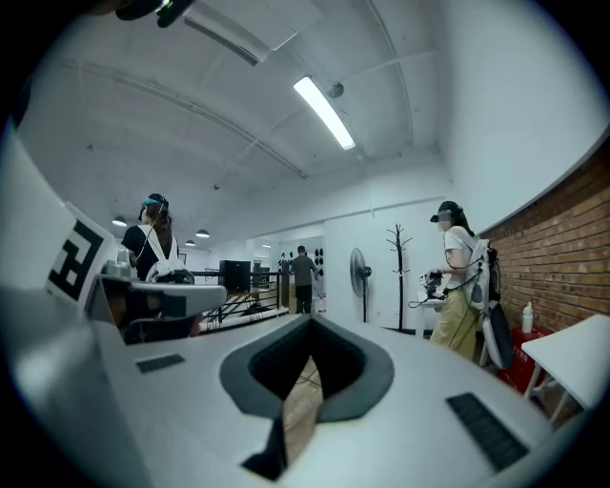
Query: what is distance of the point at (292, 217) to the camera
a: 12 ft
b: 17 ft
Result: a
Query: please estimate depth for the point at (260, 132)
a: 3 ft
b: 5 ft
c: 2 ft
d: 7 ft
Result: d
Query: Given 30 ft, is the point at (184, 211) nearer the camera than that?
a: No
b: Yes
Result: b
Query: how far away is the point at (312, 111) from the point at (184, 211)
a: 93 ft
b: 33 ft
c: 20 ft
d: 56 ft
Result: c
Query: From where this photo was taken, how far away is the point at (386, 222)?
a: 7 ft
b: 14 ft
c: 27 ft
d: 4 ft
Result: a
